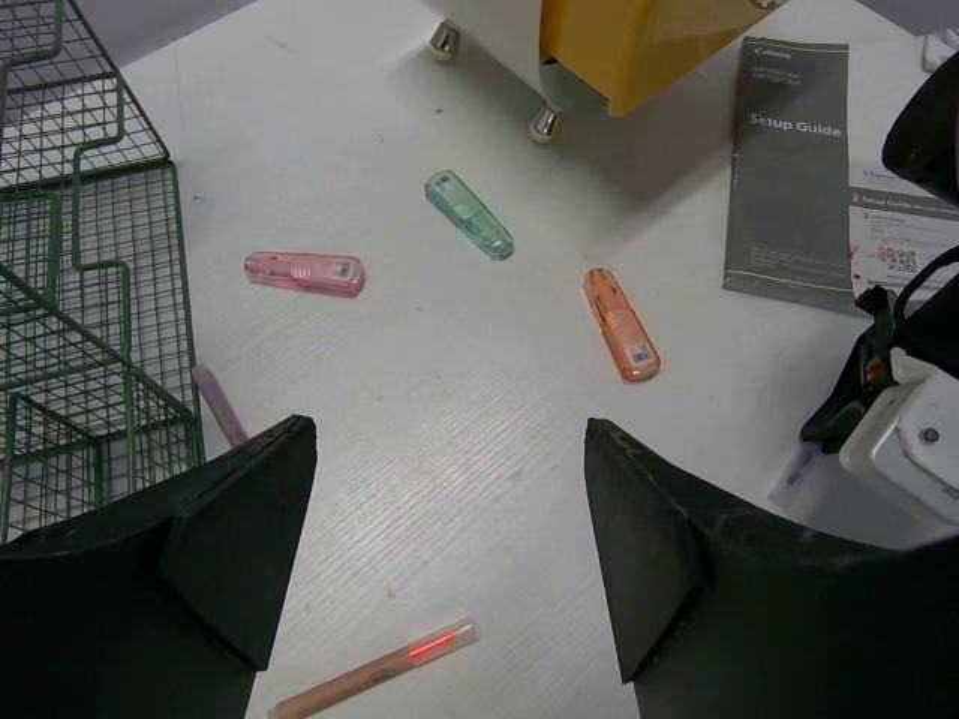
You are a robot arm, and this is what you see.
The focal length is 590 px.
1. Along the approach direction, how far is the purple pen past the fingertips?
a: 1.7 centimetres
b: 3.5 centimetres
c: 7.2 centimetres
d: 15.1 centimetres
d
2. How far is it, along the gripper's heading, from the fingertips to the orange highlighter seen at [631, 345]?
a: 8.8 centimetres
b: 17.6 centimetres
b
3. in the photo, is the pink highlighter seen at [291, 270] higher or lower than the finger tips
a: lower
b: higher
b
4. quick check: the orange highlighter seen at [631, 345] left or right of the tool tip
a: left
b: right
b
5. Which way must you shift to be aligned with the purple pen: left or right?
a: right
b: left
b
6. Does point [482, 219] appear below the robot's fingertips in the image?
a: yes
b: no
b
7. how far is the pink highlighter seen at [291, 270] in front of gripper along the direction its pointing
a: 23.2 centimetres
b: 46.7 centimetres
a
